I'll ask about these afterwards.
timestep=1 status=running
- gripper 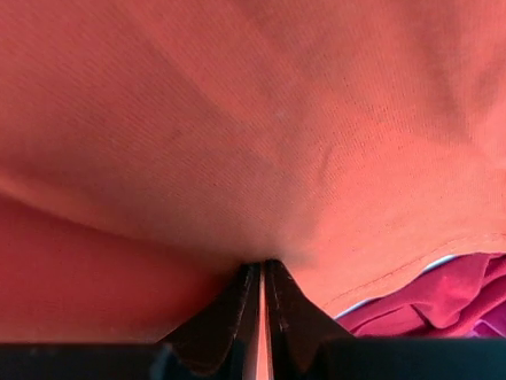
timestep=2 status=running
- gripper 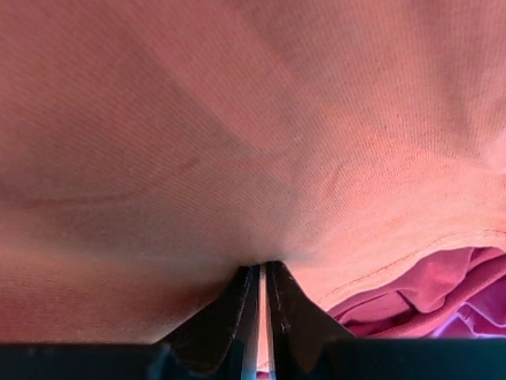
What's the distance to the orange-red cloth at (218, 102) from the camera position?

Maybe 9.1 centimeters.

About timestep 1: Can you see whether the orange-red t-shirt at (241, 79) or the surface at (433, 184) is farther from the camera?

The surface at (433, 184) is farther.

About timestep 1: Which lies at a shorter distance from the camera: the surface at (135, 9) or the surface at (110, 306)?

The surface at (135, 9), I think.

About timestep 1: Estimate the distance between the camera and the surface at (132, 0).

The depth is 7.4 centimeters.

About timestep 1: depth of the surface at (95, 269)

It's roughly 11.3 centimeters from the lens.

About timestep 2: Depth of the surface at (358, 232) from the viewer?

I'd say 14.3 centimeters.

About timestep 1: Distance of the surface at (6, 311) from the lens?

The depth is 10.9 centimeters.

